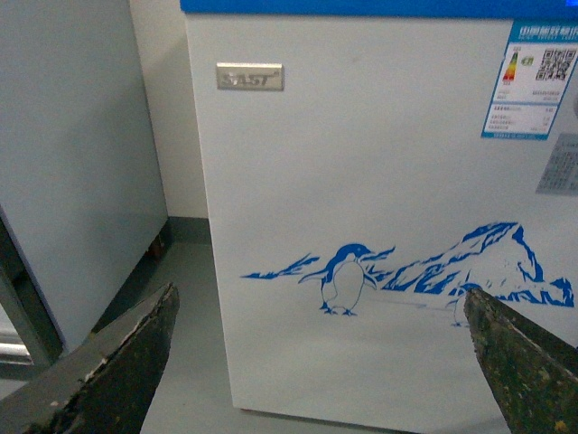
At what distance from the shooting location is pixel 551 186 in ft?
1.292

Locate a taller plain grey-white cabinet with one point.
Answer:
[73, 163]

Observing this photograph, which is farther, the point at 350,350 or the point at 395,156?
the point at 350,350

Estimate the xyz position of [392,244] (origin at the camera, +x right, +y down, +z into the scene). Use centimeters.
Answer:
(13.1, 2.9, 45.7)

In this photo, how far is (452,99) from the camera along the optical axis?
360 millimetres

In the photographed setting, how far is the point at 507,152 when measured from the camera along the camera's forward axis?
380mm

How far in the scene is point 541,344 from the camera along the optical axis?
0.075 metres

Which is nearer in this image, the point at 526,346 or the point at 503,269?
the point at 526,346

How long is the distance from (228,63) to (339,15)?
120mm

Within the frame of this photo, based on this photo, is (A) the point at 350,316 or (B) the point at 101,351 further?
(A) the point at 350,316

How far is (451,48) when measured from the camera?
336mm

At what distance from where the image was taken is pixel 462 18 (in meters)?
0.321

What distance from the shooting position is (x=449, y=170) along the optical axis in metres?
0.399

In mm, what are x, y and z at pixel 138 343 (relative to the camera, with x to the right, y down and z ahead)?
(-33, 26, 78)

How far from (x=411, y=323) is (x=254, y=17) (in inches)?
17.42

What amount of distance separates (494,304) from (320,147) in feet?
1.094

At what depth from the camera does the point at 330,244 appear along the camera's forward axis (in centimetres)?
47.0

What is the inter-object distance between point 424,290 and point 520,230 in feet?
0.457
